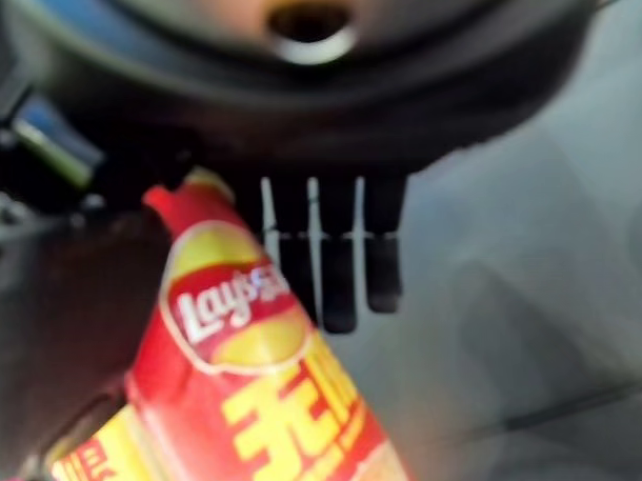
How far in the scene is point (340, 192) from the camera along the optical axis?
92 mm

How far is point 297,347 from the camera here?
0.080 metres

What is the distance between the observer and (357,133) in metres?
0.067

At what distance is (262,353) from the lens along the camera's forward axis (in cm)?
7.4

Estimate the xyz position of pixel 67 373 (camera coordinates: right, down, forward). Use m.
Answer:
(-0.060, 0.031, 0.075)

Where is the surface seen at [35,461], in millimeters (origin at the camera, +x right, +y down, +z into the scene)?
(-51, 40, 56)

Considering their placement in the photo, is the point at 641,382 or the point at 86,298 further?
the point at 641,382

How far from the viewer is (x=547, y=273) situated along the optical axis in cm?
22.1

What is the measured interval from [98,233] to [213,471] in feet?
0.217

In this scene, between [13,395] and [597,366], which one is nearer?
[13,395]

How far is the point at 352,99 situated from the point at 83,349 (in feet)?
0.268

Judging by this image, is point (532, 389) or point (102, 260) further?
point (532, 389)

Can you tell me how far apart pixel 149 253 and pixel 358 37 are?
0.060 meters

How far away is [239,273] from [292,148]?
0.108 ft

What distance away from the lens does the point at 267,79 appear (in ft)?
0.175

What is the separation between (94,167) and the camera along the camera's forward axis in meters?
0.067

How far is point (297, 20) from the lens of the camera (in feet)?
0.154

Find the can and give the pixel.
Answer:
[253, 395]
